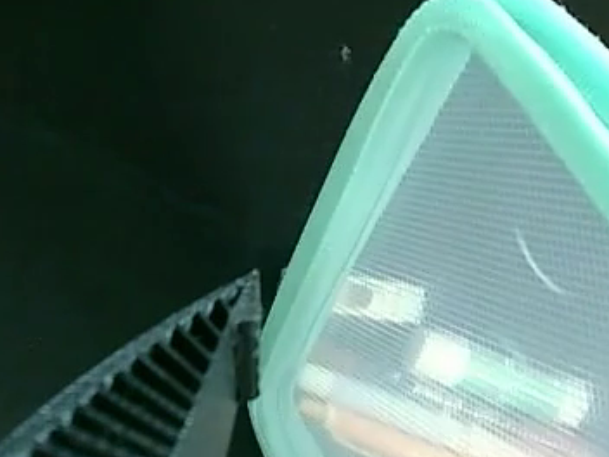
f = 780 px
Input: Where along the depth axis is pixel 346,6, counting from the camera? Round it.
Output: about 14 inches
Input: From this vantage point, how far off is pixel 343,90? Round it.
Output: about 13 inches
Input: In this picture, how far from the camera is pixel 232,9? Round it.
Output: about 13 inches
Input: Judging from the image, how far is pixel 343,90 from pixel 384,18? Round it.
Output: about 2 inches
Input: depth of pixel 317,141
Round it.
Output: about 13 inches
